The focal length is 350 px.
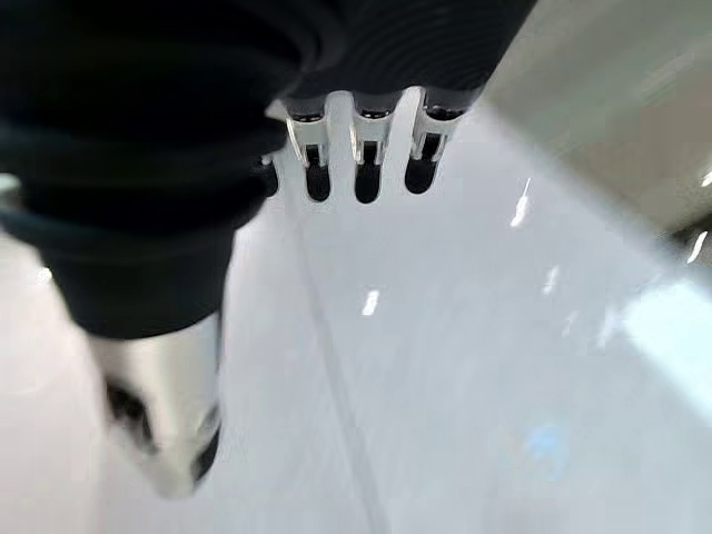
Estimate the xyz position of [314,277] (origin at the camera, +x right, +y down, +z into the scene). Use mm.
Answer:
(-55, -18, 818)

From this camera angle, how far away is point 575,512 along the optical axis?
49.3 cm

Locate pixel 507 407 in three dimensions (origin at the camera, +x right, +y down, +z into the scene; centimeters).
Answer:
(28.0, 20.2, 58.4)

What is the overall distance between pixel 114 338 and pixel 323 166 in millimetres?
121

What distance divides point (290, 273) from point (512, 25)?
77.8 centimetres

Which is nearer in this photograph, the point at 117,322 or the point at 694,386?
the point at 117,322

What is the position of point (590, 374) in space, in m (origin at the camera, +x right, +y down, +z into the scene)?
(0.386, 0.136, 0.542)

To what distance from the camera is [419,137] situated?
17.8cm

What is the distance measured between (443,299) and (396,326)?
4.19 inches

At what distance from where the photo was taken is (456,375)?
0.635 metres

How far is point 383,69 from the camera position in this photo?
0.295 ft

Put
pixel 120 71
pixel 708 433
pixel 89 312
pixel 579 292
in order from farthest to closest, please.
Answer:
pixel 579 292 → pixel 708 433 → pixel 89 312 → pixel 120 71

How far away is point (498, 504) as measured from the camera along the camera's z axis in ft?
1.782

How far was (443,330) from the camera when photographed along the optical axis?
67.5 centimetres

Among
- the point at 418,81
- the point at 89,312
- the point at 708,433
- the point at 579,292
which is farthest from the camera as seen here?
the point at 579,292

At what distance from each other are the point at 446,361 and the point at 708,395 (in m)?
0.345

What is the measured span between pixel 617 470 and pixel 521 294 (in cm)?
29.2

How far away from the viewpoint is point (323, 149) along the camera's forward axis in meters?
0.157

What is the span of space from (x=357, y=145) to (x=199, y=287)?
0.119 meters

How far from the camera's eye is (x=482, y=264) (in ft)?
2.304

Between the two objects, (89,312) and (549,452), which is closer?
(89,312)

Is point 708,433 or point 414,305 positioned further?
point 414,305

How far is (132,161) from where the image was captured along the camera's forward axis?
4.5 cm
